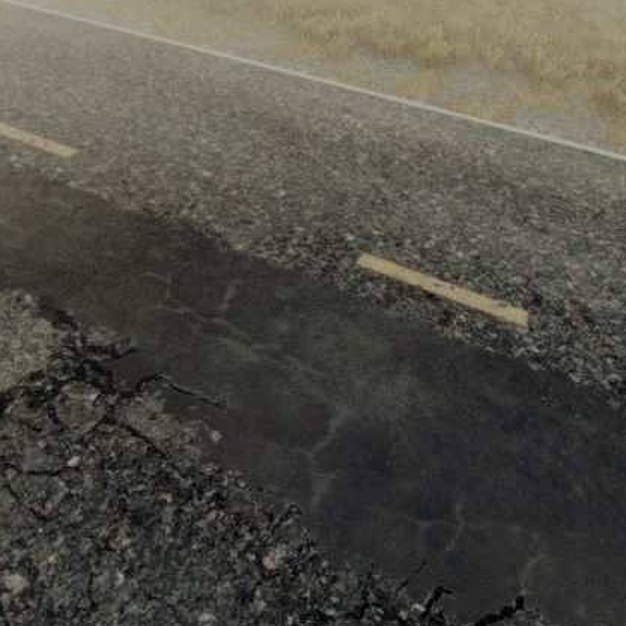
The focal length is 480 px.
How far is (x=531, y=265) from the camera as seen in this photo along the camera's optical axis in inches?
174

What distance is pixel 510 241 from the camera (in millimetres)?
4624

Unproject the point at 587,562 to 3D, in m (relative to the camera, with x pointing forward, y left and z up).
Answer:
(2.86, -1.56, -1.39)

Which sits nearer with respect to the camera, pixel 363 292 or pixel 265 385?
pixel 265 385

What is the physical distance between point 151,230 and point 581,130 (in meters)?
6.25

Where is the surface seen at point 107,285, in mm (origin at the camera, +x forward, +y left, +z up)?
(4060, 1712, 257)

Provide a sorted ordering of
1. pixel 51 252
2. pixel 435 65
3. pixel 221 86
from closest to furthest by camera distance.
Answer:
pixel 51 252
pixel 221 86
pixel 435 65

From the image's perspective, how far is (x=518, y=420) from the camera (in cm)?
339

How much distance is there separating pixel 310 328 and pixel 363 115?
3.86m

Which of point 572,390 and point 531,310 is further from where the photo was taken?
point 531,310

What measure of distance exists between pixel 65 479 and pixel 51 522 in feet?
0.80

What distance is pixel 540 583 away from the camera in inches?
110

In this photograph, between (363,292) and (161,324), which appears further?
(363,292)

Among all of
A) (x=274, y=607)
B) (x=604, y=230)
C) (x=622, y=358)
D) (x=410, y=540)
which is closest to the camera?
(x=274, y=607)

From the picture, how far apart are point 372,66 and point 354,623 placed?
7980mm

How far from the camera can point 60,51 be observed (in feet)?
23.8

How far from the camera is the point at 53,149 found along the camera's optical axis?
533 cm

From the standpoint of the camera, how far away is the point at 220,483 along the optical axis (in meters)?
3.09

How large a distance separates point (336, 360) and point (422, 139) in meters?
3.68

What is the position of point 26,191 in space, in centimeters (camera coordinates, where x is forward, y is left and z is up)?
(483, 289, 125)

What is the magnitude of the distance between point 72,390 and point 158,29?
804 cm

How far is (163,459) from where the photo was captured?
10.4 ft

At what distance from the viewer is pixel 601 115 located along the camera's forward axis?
23.2ft
